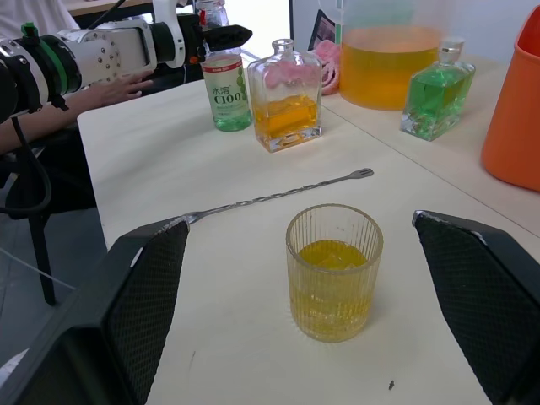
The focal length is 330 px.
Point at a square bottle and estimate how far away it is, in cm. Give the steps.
Location: (286, 97)
Edge pixels: (280, 39), (294, 145)
Size in pixels = sqrt((294 - 280)**2 + (145 - 39)**2) = 107 px
True size ~ 14.6 cm
Distance from the camera = focal length * true size / size in pixels = 330 * 14.6 / 107 = 45.0 cm
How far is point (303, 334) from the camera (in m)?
0.28
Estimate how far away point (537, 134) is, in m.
0.34
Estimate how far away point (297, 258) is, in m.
0.22
